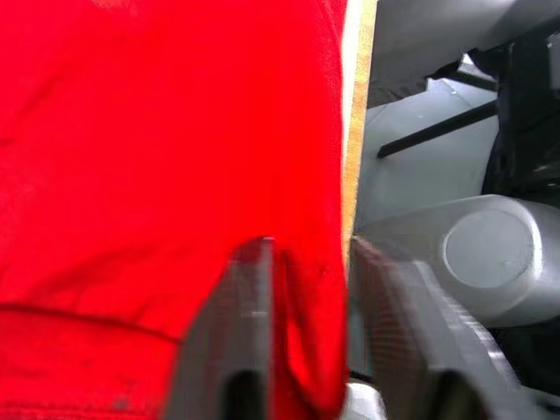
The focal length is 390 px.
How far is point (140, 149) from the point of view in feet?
0.342

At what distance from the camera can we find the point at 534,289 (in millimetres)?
245

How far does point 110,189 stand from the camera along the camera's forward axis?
0.321 ft

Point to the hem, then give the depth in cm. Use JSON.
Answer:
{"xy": [304, 346], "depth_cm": 8.4}

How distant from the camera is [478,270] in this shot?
0.271 metres

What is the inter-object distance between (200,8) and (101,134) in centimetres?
4.9

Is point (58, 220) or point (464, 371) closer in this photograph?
point (464, 371)

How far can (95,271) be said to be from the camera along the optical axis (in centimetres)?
8.9

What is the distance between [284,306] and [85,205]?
0.055 meters

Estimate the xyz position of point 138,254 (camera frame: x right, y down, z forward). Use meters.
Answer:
(-0.035, 0.011, 0.094)

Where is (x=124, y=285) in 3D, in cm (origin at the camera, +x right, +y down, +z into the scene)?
(-3.7, 1.8, 9.1)

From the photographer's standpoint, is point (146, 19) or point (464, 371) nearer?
point (464, 371)

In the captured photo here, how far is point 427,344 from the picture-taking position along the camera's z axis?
0.207 feet

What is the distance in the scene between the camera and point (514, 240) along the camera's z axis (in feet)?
0.846

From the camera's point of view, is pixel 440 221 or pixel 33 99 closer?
pixel 33 99

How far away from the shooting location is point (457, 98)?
36.93 inches

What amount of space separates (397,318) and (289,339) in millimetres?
27
